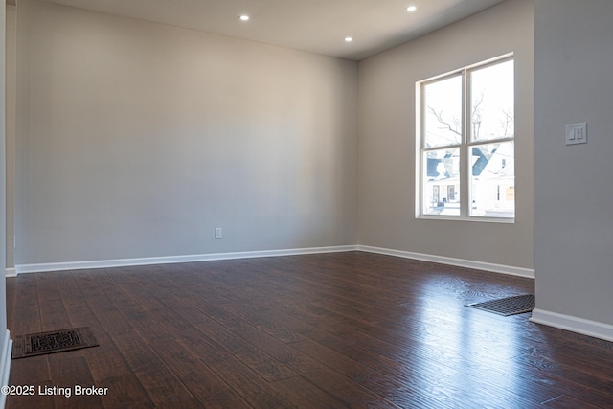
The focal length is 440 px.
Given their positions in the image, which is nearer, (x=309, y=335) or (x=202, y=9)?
(x=309, y=335)

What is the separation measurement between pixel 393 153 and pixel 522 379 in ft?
14.5

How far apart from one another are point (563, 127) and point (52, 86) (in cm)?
472

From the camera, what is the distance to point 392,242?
19.9 ft

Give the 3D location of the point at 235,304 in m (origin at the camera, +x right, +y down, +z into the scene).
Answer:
(-0.52, 0.73, 3.22)

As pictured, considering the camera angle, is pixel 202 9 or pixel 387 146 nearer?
pixel 202 9

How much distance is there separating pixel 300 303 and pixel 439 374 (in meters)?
1.48

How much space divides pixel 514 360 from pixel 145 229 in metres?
4.19

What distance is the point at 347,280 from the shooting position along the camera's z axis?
421cm

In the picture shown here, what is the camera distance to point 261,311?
3002 millimetres

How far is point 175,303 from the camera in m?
3.24

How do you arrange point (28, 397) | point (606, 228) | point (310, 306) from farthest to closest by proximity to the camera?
point (310, 306) > point (606, 228) > point (28, 397)

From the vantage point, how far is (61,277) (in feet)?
14.0

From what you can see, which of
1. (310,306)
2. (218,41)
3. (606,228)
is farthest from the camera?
(218,41)

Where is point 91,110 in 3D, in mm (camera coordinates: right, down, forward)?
(-2353, -1027, 4832)

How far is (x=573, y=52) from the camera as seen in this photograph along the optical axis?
258cm

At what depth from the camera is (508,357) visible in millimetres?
2133

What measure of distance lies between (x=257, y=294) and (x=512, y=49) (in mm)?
3569

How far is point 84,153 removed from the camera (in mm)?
4801

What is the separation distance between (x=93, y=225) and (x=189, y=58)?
2.27 m

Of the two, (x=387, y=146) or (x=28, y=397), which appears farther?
(x=387, y=146)

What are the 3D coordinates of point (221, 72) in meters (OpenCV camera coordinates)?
(-1.08, -1.68, 5.60)

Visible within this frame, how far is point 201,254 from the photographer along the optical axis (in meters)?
5.49
